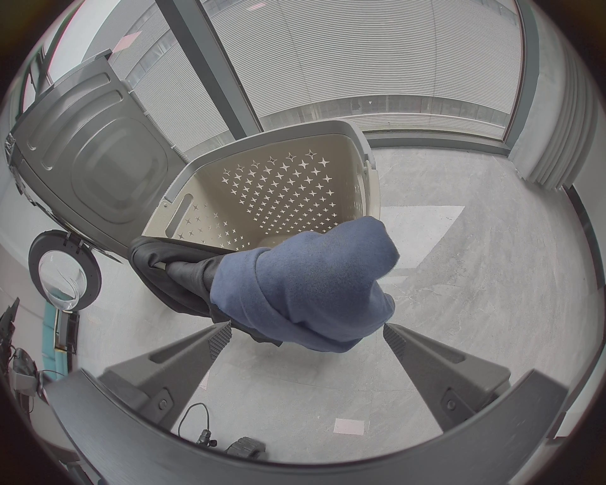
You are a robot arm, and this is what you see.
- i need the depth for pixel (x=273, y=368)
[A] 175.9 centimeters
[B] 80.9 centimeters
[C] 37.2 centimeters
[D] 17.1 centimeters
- [C]
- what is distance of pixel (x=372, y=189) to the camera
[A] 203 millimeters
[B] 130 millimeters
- [B]
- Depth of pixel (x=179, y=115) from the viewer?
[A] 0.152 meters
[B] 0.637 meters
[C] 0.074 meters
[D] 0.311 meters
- [B]
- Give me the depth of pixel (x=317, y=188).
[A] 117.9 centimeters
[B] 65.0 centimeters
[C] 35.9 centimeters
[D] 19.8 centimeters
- [C]
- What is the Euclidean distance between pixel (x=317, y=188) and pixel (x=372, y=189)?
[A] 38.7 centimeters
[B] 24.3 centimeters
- [B]
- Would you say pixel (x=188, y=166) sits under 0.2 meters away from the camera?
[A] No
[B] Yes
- [A]
